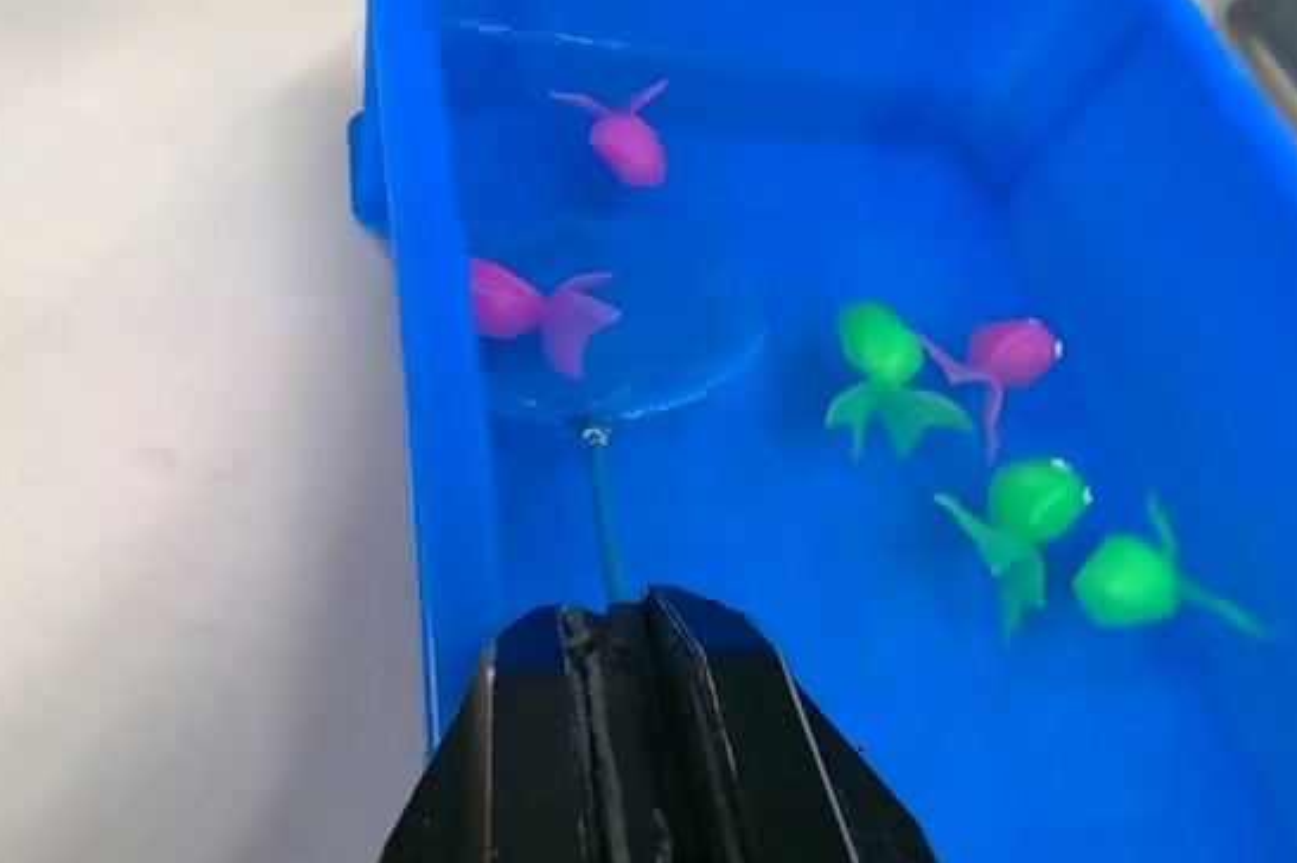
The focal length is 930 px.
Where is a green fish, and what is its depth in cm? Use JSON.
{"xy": [883, 349], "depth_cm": 19.7}
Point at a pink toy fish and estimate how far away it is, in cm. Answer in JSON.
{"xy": [627, 141], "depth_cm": 21.1}
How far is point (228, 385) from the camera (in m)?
0.20
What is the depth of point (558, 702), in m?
0.07
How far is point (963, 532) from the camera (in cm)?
19.5
